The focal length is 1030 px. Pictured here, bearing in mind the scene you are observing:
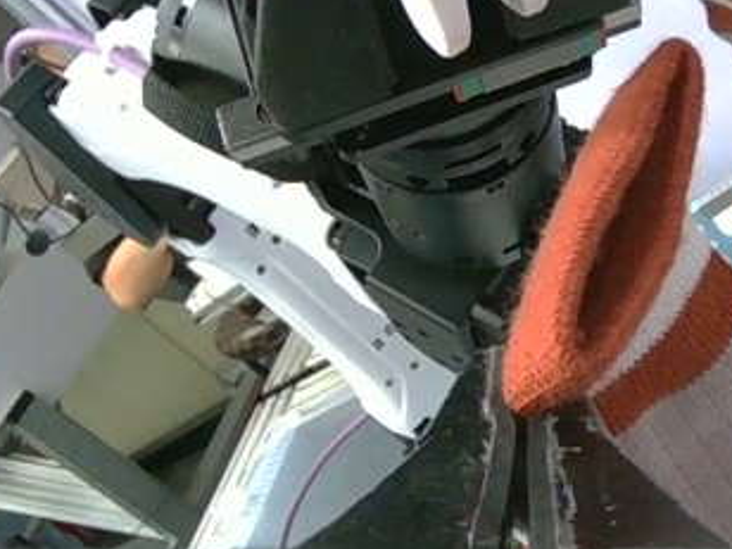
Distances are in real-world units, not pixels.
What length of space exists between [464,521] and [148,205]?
0.456 m

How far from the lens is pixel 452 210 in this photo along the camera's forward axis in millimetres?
271

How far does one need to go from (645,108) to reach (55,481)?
8.908ft

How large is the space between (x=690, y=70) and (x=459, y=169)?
0.399ft

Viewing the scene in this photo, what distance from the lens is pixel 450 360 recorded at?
346mm

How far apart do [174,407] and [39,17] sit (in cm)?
239.8

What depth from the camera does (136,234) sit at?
20.77 inches

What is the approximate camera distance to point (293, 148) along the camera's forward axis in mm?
191

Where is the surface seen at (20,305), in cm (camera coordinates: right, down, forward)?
(-85.9, 7.4, 278.0)

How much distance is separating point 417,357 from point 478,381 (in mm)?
492

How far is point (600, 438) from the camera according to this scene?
0.100 meters

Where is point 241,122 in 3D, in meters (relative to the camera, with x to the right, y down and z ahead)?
(-0.022, -0.028, 0.196)

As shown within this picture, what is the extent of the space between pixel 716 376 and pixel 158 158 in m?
0.339

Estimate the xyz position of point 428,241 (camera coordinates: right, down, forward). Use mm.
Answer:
(19, -10, 292)

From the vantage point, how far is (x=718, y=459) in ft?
0.475

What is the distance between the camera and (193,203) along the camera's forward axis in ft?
1.754

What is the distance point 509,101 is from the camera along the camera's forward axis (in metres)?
0.192

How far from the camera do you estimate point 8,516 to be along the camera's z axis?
283.9cm
